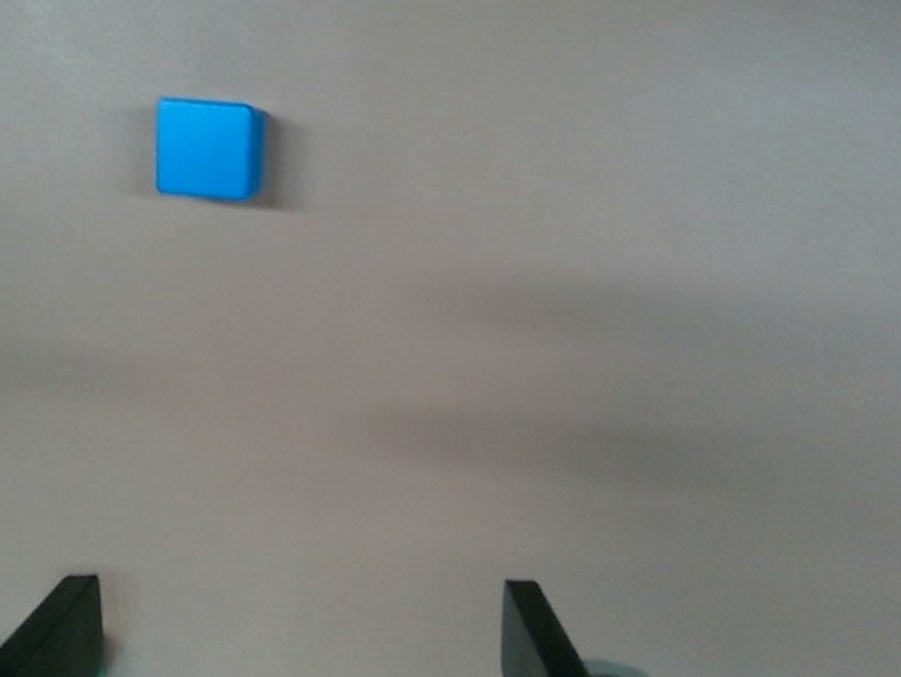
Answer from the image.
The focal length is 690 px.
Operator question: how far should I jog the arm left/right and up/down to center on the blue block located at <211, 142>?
6.1cm left and 14.2cm up
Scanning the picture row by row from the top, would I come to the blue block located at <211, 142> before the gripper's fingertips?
Yes
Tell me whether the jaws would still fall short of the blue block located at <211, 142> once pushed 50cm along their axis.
No
